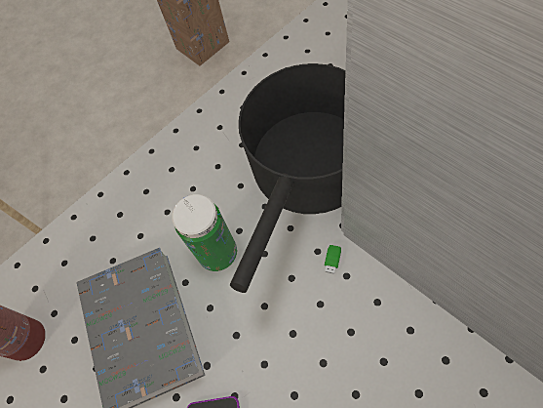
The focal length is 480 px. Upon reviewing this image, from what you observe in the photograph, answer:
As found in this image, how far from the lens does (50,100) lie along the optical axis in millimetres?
2191

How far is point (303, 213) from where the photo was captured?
730mm

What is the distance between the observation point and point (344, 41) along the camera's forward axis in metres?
0.88

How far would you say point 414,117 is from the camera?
1.250 ft

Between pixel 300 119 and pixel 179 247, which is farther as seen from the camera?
pixel 300 119

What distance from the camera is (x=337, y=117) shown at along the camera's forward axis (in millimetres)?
801

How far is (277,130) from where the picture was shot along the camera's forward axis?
80.4 centimetres

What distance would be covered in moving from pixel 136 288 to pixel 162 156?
0.24 metres

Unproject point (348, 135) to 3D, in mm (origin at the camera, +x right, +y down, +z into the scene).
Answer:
(77, -69, 477)

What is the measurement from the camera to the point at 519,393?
23.18 inches

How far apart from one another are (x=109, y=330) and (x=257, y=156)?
34.7 centimetres

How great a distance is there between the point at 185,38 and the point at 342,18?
130.5cm

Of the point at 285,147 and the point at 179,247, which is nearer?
the point at 179,247

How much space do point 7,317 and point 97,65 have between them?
188.4cm

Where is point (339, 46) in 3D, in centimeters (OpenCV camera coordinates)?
(12.6, -29.1, 87.6)

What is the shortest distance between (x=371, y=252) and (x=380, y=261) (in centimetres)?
1.8

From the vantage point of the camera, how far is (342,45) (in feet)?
2.87

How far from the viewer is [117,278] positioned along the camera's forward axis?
68.4 centimetres

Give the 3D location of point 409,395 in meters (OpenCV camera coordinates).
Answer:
(0.176, 0.243, 0.602)

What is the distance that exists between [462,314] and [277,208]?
0.904 feet
